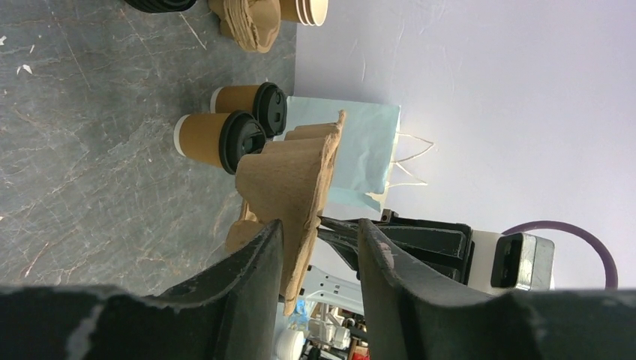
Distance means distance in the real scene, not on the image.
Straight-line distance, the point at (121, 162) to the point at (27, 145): 9.6 cm.
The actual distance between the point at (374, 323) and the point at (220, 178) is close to 51.6 cm.
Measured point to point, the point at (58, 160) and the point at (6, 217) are 6.2 cm apart.
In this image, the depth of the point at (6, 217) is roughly 27.5 cm.
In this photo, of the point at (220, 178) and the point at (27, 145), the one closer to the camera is the point at (27, 145).
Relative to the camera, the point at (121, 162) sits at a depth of 37.3 cm.
